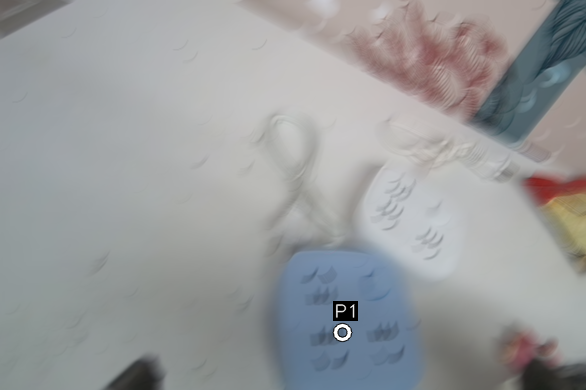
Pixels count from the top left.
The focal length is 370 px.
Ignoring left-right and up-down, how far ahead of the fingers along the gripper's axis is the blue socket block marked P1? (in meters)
0.112 m.
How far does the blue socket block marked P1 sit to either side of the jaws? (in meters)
0.006 m right.
